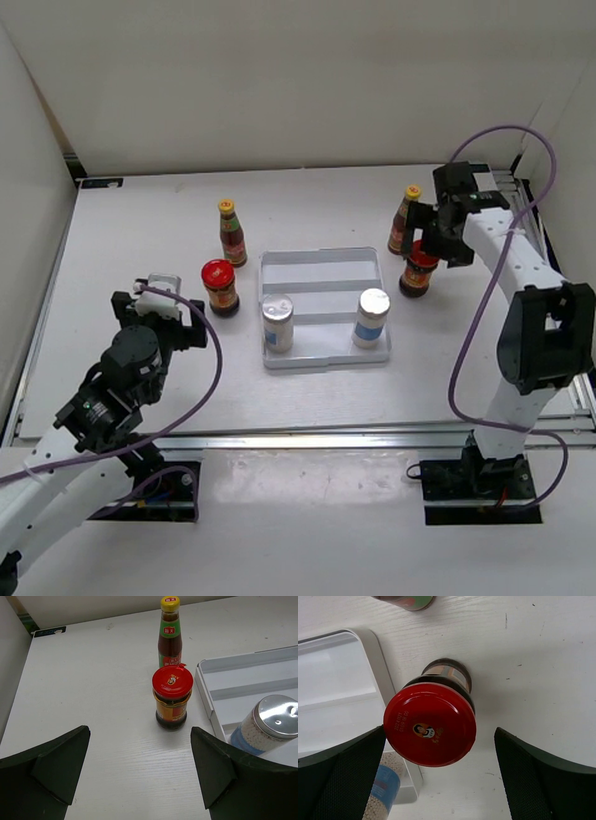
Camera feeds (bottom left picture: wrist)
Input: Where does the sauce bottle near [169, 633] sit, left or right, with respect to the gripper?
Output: right
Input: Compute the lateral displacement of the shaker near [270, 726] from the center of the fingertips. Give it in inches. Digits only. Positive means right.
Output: +6.1
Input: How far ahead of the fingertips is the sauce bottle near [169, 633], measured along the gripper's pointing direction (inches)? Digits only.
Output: 9.9
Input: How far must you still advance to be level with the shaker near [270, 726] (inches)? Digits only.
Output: 1.6
